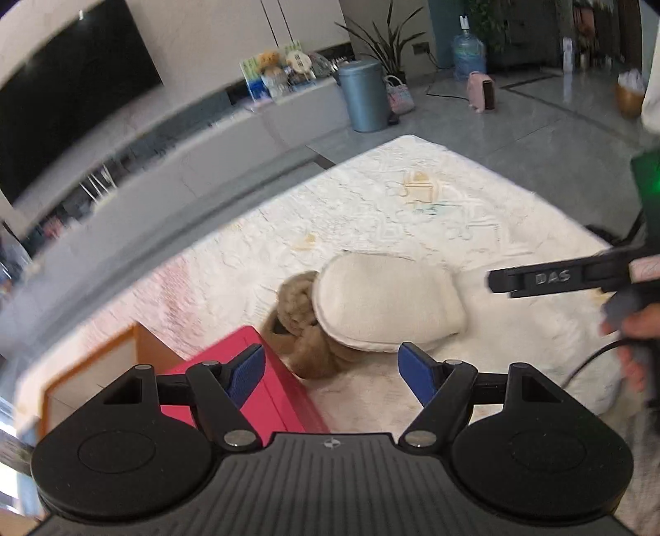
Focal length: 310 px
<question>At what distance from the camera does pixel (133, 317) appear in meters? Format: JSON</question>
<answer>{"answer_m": 0.45}</answer>
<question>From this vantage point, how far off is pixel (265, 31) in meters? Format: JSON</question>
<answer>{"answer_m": 1.31}</answer>
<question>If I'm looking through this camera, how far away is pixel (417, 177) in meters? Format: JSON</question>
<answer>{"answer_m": 0.48}</answer>
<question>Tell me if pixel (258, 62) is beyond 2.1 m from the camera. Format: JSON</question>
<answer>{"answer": false}</answer>
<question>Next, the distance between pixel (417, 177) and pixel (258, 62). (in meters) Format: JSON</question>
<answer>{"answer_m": 1.48}</answer>
